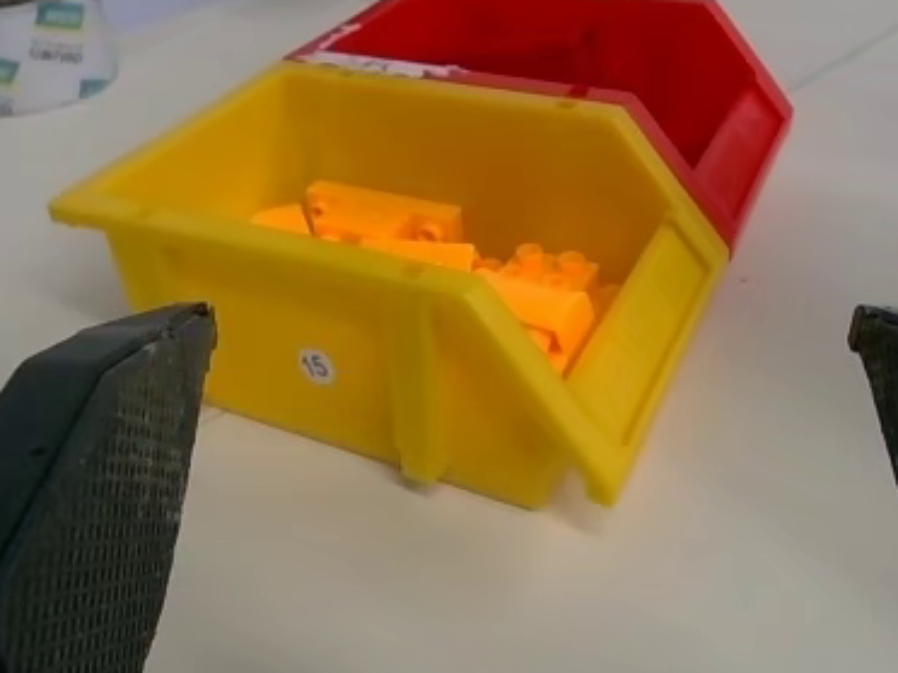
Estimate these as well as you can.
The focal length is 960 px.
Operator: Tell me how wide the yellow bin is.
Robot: Around 7.1 inches, I'd say.
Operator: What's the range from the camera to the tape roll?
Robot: 20.3 inches from the camera.
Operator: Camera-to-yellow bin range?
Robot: Roughly 9.4 inches from the viewpoint.
